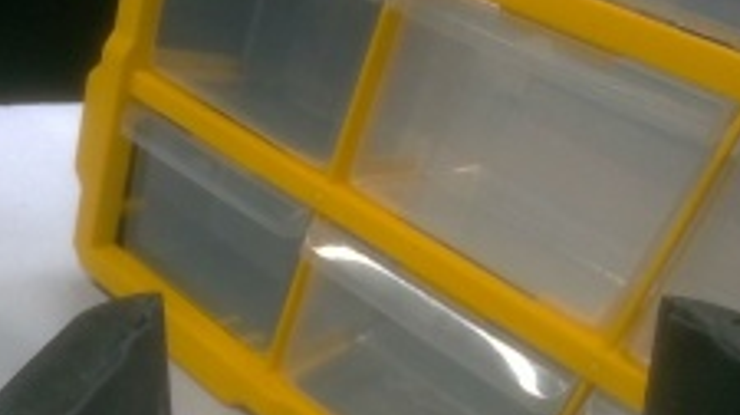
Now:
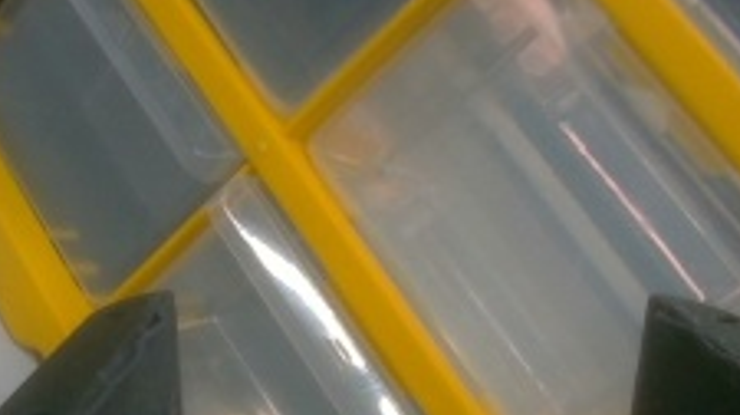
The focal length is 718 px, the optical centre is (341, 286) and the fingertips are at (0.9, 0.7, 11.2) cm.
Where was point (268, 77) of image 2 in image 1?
[308, 149]
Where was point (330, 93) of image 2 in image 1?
[347, 139]
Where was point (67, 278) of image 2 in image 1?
[241, 347]
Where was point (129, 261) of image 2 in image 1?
[275, 318]
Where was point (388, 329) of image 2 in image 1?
[461, 285]
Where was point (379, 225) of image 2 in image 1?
[423, 213]
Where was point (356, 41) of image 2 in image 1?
[350, 96]
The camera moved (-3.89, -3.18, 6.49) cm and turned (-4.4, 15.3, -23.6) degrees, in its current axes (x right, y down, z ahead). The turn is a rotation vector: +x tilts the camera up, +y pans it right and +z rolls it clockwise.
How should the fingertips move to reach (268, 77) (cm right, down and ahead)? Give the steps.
In image 1: (308, 149)
Lens distortion: small
Corrected for the turn = (308, 149) rotated by (4.4, -15.3, 23.6) degrees = (186, 43)
Shift in x = 186 - 268 = -82 px
Pixels from centre = 186 - 341 = -155 px
Depth = (focal length * move right - pixels from centre * move ahead) / shift = (718 * (-3.89) - (-155) * 6.49) / (-82) = (-2793.02 - (-1005.95)) / (-82) = -1787.07 / (-82) = 21.8 cm
Right of the camera = (x - centre x) * depth / focal length = (268 - 341) * 21.8 / 718 = -2.2 cm
Down from the camera = (y - centre y) * depth / focal length = (77 - 286) * 21.8 / 718 = -6.3 cm
From the fingertips = (right, down, depth) - fingertips = (-2.2, -6.3, 21.8) - (0.9, 0.7, 11.2) = (-3.1, -7.0, 10.6) cm
Between the fingers? no
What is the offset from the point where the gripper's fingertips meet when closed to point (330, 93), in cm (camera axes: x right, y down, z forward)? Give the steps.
In image 1: (347, 139)
Lens distortion: small
Corrected for the turn = (347, 139) rotated by (4.4, -15.3, 23.6) degrees = (229, 53)
Shift in x = 229 - 330 = -101 px
Pixels from centre = 229 - 341 = -112 px
Depth = (focal length * move right - pixels from centre * move ahead) / shift = (718 * (-3.89) - (-112) * 6.49) / (-101) = (-2793.02 - (-726.88)) / (-101) = -2066.14 / (-101) = 20.5 cm
Right of the camera = (x - centre x) * depth / focal length = (330 - 341) * 20.5 / 718 = -0.3 cm
Down from the camera = (y - centre y) * depth / focal length = (93 - 286) * 20.5 / 718 = -5.5 cm
From the fingertips = (right, down, depth) - fingertips = (-0.3, -5.5, 20.5) - (0.9, 0.7, 11.2) = (-1.2, -6.2, 9.3) cm
Between the fingers? no
